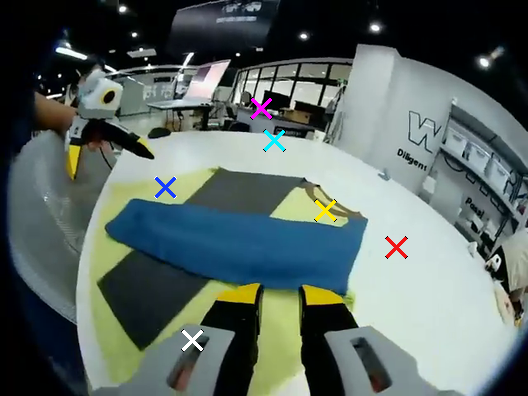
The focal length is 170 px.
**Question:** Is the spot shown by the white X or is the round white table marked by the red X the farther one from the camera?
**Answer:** The round white table marked by the red X

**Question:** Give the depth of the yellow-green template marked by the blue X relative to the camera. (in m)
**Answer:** 0.262 m

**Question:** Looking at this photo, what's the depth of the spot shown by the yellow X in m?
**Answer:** 0.323 m

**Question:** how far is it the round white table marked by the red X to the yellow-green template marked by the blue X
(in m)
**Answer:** 0.449 m

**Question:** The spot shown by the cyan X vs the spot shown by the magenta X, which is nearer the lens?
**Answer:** The spot shown by the cyan X

